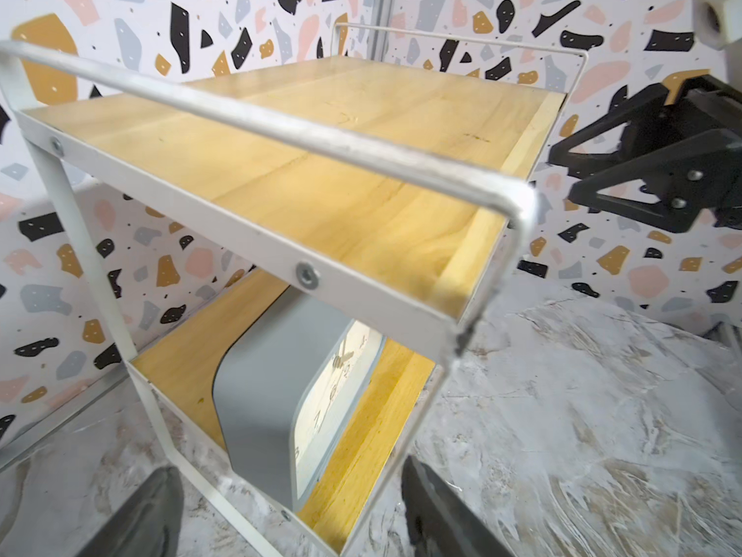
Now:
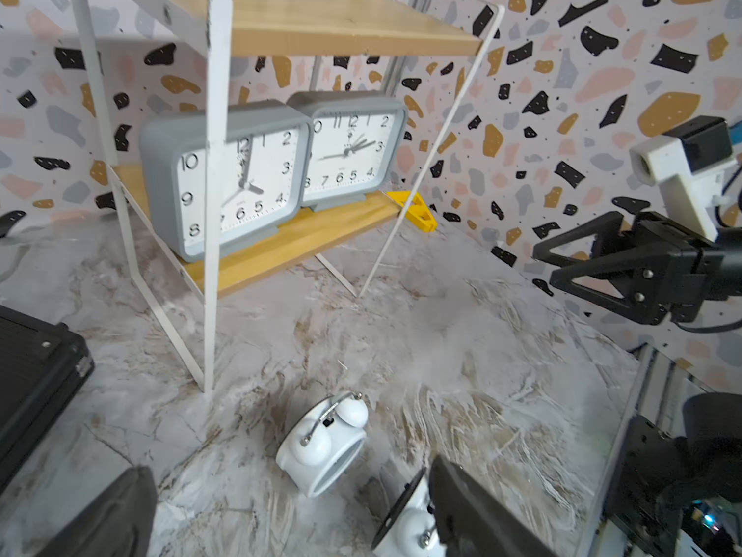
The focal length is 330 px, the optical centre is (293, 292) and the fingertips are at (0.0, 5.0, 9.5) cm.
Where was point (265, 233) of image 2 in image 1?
[359, 397]
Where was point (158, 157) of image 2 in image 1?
[258, 422]
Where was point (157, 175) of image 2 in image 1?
[257, 440]
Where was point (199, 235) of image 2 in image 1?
[306, 464]
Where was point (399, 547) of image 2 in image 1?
out of view
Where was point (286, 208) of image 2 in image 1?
[370, 347]
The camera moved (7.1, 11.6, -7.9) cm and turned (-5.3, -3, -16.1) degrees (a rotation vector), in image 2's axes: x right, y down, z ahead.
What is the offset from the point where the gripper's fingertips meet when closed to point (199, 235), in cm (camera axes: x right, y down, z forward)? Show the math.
Same point in image 1: (306, 464)
Lens distortion: small
Without the rotation = (306, 464) rotated by (5.3, 3, 16.1) degrees = (280, 427)
Shift in y = 427 - 235 = 192 px
Pixels from centre = 427 - 292 = 135 px
Depth = (focal length * move down - pixels from centre * move ahead) / shift = (330 * 11.6 - 135 * (-7.9)) / 192 = (3828 - (-1066.5)) / 192 = 4894.5 / 192 = 25.5 cm
Right of the camera: about -7.3 cm
Down from the camera: about -4.2 cm
Offset = (right, down, depth) - fingertips = (-7.3, -4.2, 25.5) - (0.0, 5.0, 9.5) = (-7.3, -9.2, 16.0) cm
Between the fingers? no
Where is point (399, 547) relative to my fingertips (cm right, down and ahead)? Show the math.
Same point in image 1: out of view, so can't triangulate
Depth: about 25.9 cm
Right of the camera: about 8.4 cm
Down from the camera: about 18.7 cm
Offset = (right, down, depth) - fingertips = (8.4, 18.7, 25.9) - (0.0, 5.0, 9.5) = (8.4, 13.7, 16.4) cm
Between the fingers? no
